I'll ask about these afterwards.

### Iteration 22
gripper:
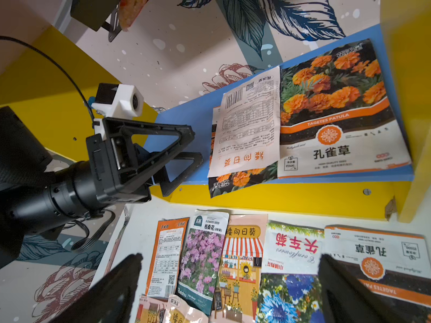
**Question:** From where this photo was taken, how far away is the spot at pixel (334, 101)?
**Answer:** 0.206 meters.

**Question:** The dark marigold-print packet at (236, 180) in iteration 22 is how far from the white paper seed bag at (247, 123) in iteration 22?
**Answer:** 0.087 meters.


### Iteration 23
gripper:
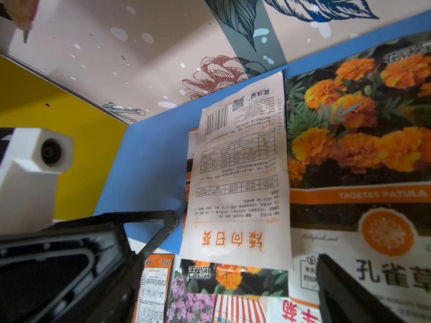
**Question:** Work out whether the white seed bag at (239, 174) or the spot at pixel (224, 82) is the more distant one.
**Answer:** The spot at pixel (224, 82).

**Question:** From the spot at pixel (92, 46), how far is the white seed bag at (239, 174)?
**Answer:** 0.482 meters.

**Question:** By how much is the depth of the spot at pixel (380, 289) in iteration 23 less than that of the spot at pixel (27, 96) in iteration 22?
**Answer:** 0.240 meters.

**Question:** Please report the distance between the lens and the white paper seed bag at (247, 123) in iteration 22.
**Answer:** 0.274 meters.

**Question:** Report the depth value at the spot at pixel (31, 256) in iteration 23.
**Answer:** 0.089 meters.

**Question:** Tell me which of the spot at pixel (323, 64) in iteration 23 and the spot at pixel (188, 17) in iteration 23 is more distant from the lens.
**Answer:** The spot at pixel (188, 17) in iteration 23.

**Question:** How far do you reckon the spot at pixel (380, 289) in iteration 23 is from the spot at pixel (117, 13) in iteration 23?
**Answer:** 0.503 meters.

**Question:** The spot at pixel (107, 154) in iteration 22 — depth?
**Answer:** 0.169 meters.

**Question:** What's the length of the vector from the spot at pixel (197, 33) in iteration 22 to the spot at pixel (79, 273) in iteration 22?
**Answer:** 0.796 meters.

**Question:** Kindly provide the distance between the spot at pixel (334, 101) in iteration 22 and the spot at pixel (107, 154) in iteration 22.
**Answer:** 0.248 meters.

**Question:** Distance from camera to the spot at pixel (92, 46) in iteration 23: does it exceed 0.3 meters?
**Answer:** Yes.

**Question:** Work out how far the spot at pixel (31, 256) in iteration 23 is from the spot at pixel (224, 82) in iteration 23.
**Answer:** 0.428 meters.

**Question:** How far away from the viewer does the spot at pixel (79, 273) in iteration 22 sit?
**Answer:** 0.647 meters.

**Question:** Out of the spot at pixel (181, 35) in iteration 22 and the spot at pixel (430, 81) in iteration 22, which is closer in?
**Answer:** The spot at pixel (430, 81) in iteration 22.

